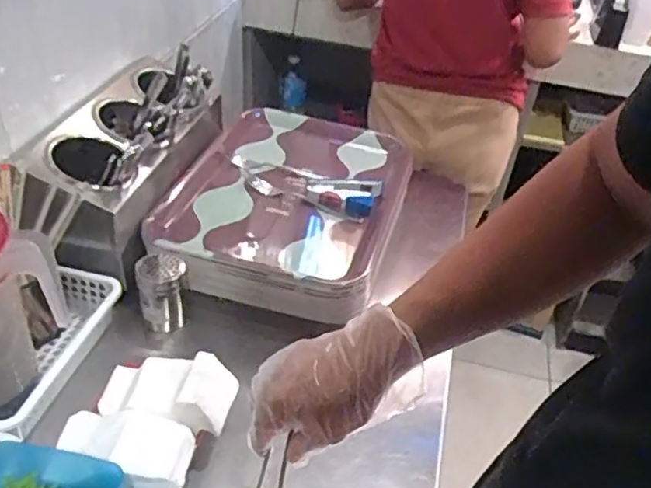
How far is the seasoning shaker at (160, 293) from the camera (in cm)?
81.3
